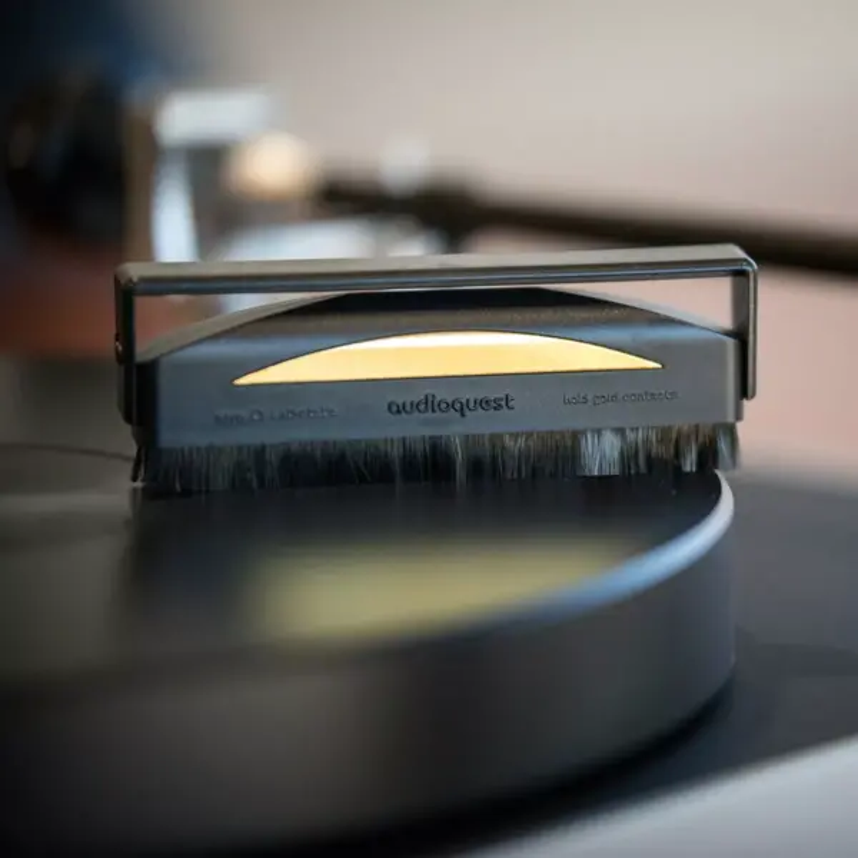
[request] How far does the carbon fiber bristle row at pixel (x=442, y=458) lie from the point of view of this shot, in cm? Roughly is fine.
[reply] That's 40 cm.
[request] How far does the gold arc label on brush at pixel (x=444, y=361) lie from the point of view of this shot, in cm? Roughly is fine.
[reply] That's 39 cm.
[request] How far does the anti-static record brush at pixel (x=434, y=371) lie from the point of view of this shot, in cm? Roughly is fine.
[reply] That's 39 cm.
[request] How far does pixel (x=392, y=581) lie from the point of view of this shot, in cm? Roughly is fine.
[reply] That's 36 cm.
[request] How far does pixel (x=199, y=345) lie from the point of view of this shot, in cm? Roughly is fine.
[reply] That's 39 cm.
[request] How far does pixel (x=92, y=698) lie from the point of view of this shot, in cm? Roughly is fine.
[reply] That's 33 cm.
